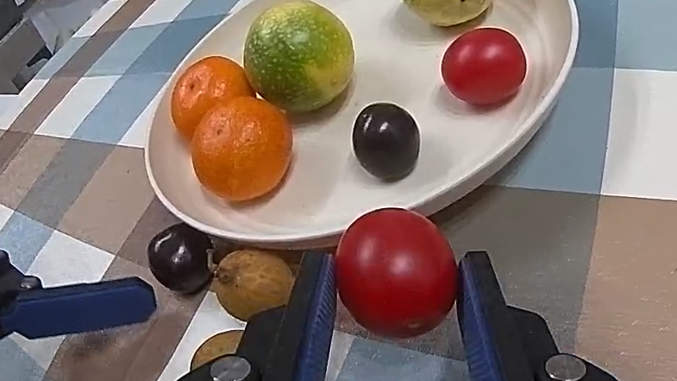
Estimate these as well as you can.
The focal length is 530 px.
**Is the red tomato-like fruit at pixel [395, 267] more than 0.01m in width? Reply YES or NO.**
YES

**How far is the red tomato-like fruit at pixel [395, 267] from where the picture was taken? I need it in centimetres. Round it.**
Approx. 11cm

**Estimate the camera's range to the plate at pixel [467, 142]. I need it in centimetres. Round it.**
Approx. 20cm

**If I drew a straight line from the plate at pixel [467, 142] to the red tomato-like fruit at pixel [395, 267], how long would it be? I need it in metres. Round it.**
Approx. 0.09m

